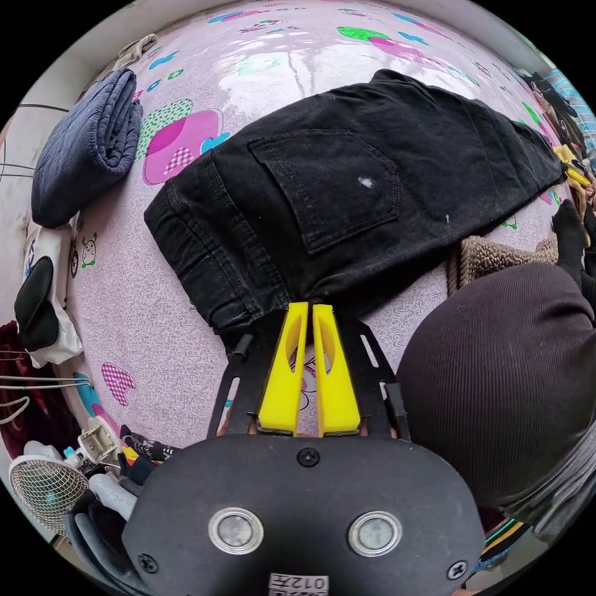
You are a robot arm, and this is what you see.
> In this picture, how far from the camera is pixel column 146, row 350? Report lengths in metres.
It's 0.216 m away.
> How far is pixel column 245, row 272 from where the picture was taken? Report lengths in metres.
About 0.182 m from the camera.
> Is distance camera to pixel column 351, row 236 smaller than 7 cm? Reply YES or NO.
NO
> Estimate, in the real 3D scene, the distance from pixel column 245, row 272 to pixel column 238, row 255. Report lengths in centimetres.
Estimated: 1.8 cm.
